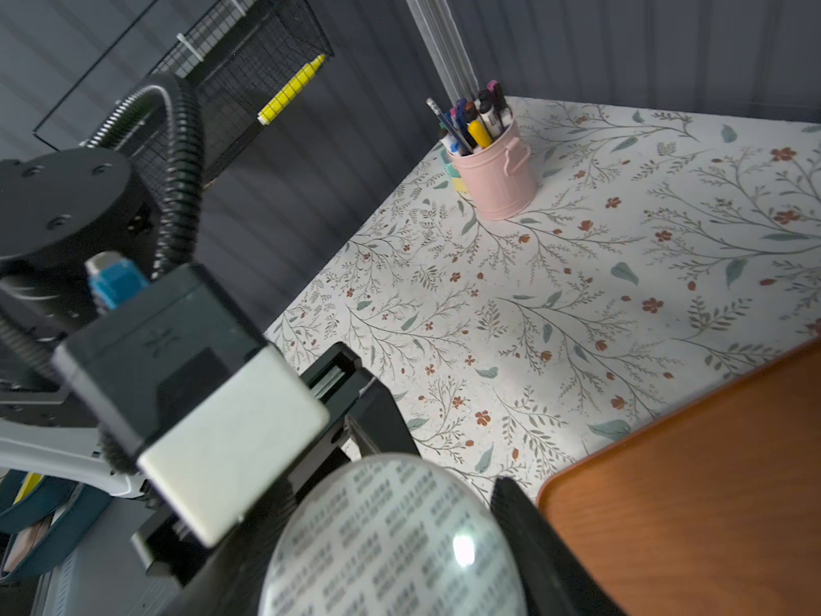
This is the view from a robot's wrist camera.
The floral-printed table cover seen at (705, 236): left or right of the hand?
Right
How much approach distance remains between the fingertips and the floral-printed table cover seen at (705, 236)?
About 27.9 centimetres
